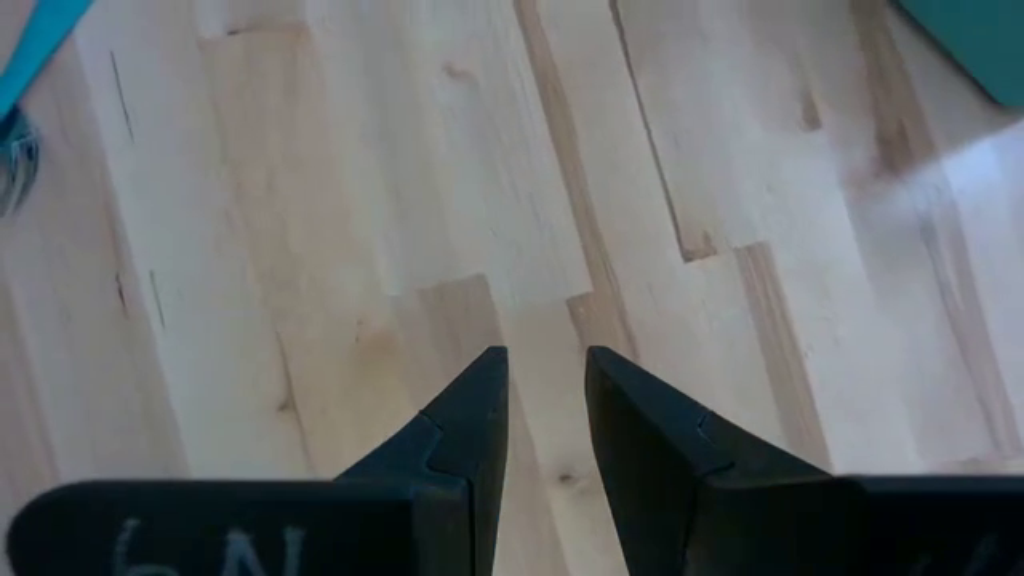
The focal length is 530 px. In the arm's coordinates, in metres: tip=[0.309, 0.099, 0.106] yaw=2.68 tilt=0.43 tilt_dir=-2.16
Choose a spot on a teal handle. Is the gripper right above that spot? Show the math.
Teal handle: pixel (29, 63)
Going straight down, the gripper lands at: (518, 349)
Offset right in the picture ≈ -0.191 m
Offset up in the picture ≈ 0.110 m
Picture right, in the arm's axes = (cos(yaw), sin(yaw)) = (cos(2.68), sin(2.68)) = (-0.895, 0.445)
Picture up, in the arm's axes = (-sin(yaw), cos(yaw)) = (-0.445, -0.895)
Move = offset right × picture right + offset up × picture up = -0.191 × (-0.895, 0.445) + 0.110 × (-0.445, -0.895) = (0.122, -0.183) m
Goal = tip + move = (0.309, 0.099) + (0.122, -0.183) = (0.431, -0.084) m
Length of the move = √(0.122² + (-0.183)²) = 0.220 m
Lined up (within 0.02 m)? 0.220 ≥ 0.02, so no
